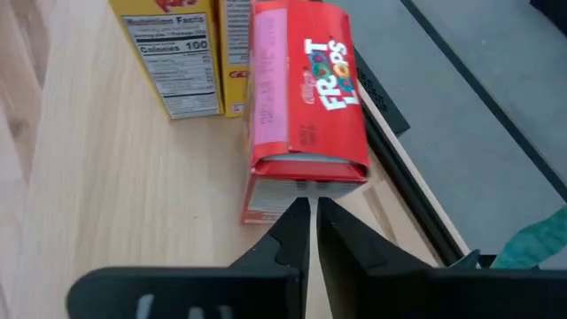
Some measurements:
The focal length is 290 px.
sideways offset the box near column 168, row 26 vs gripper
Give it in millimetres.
65 to the left
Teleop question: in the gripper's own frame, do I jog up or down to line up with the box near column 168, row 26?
up
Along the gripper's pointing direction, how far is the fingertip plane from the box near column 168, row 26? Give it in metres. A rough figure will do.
0.05
